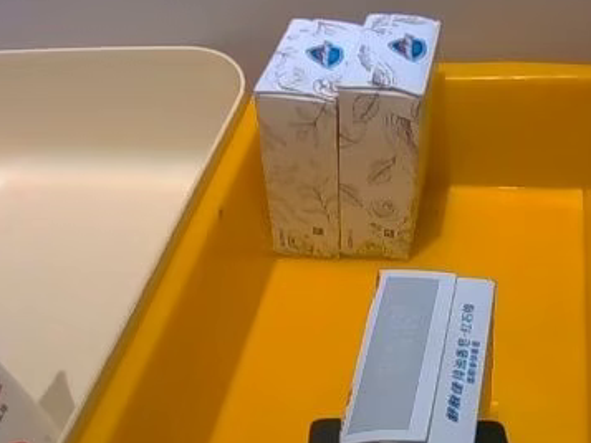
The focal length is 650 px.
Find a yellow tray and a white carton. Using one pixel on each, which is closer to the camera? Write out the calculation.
Yellow tray: pixel (239, 349), depth ~ 30.3 cm
White carton: pixel (408, 432), depth ~ 16.1 cm
Comparison: 16.1 < 30.3
Closer to the camera: white carton
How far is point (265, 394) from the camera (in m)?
0.294
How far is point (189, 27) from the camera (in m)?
0.345
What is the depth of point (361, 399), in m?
0.166
